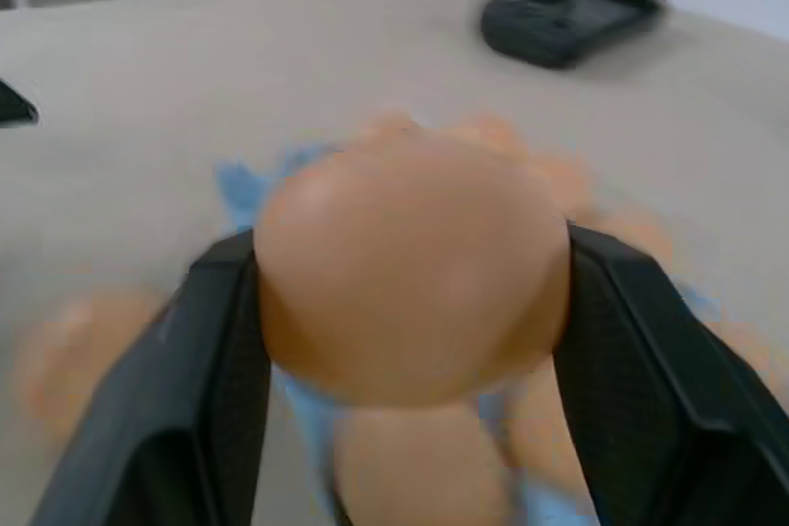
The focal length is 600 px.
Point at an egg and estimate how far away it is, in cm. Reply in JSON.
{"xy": [414, 254], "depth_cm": 7.7}
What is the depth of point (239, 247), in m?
0.09
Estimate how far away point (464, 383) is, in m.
0.08
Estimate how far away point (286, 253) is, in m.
0.08
